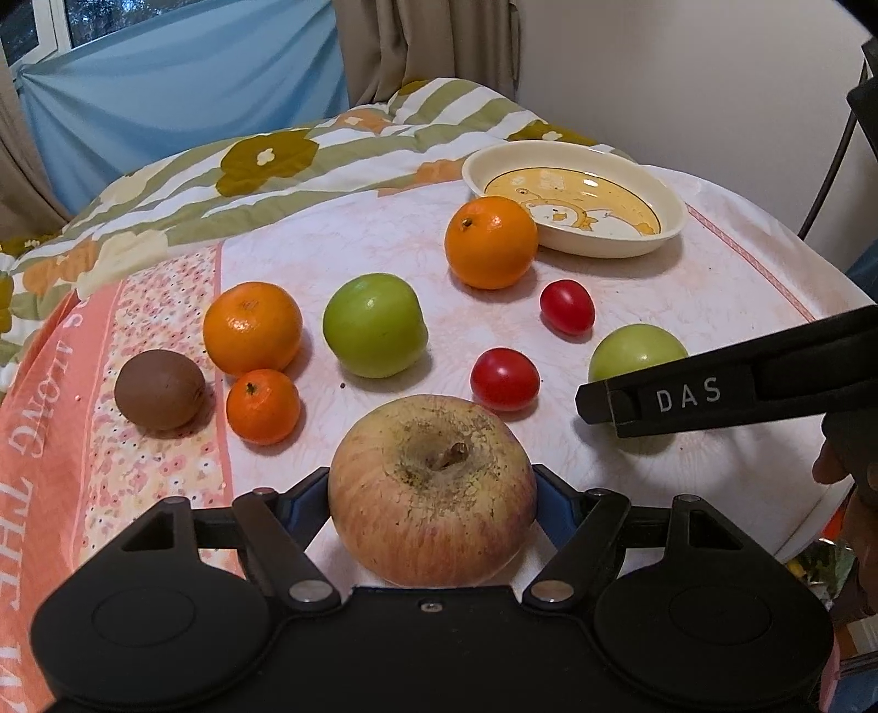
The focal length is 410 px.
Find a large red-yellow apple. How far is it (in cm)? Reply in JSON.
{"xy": [433, 487], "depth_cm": 11.3}
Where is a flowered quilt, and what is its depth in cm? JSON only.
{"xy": [263, 159], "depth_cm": 79.4}
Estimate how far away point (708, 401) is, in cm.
9.3
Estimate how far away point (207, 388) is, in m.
0.222
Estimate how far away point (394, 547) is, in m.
0.108
